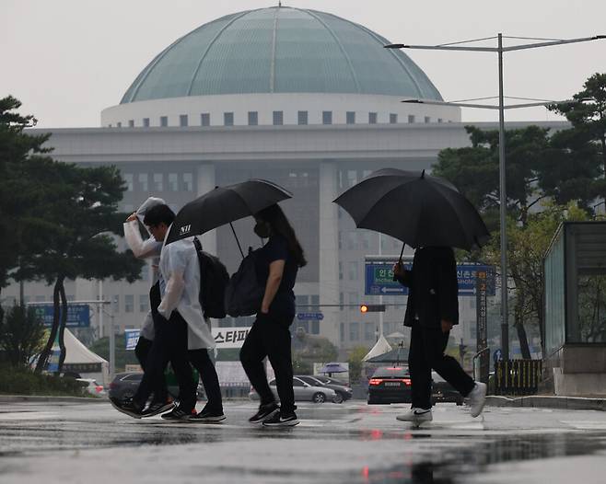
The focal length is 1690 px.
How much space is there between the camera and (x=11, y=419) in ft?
51.1

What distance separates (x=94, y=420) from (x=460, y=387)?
3.31 meters

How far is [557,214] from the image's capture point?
59906 mm

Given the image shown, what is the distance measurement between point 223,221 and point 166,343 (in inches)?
45.6

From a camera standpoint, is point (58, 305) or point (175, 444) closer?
point (175, 444)

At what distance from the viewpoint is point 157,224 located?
1438 cm

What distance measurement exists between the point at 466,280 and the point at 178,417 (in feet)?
161

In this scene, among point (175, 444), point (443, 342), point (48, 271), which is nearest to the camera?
point (175, 444)

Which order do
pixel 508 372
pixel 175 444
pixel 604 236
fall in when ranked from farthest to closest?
pixel 508 372
pixel 604 236
pixel 175 444

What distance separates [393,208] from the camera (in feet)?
46.7

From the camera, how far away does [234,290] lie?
44.5 ft

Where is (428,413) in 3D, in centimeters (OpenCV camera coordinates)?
(106, 145, 1431)

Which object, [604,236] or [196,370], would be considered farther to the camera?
[604,236]

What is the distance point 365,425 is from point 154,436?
3255 millimetres

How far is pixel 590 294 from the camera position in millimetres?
31938

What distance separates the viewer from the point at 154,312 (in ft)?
47.2

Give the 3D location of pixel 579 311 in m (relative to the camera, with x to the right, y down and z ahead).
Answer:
(5.24, 1.32, 32.00)

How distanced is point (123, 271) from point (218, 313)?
4841 centimetres

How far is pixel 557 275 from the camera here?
34906mm

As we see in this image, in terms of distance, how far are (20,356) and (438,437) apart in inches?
1297

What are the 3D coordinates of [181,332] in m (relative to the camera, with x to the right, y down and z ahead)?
(-1.01, 0.76, 14.12)

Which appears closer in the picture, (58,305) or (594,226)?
(594,226)

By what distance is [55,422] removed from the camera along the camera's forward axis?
569 inches
